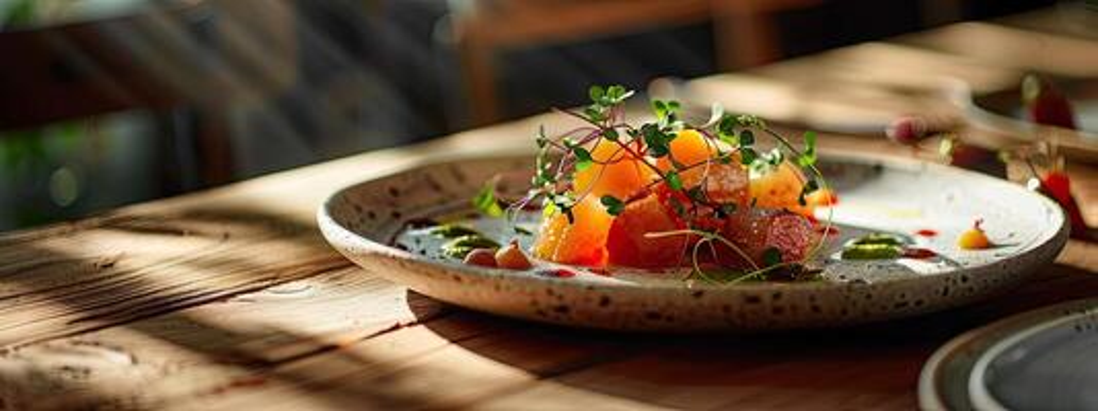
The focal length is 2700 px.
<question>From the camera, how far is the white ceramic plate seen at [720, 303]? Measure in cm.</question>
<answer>Roughly 87.4 cm.</answer>
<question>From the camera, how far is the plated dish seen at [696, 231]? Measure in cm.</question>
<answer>Roughly 92.1 cm.</answer>
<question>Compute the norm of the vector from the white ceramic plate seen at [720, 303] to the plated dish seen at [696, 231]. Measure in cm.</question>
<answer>Straight line: 5.3 cm.</answer>
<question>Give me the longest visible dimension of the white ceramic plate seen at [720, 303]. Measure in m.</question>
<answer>around 0.246 m</answer>
